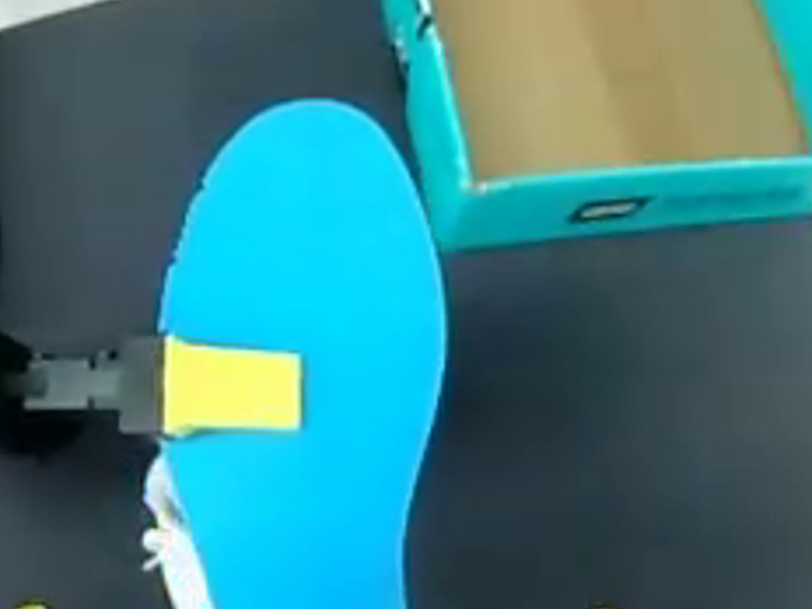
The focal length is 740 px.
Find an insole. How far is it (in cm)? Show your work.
Position in the image: (306, 253)
Opposite edges: (176, 484), (414, 484)
Span in pixels = 414 - 176 = 238 px
Real span ≈ 7.1 cm
Depth = focal length * real span / span in pixels = 740 * 7.1 / 238 = 22.1 cm
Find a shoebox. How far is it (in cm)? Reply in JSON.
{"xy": [635, 43], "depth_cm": 60.2}
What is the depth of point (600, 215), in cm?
53.6
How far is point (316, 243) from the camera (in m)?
0.23
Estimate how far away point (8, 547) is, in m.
0.58
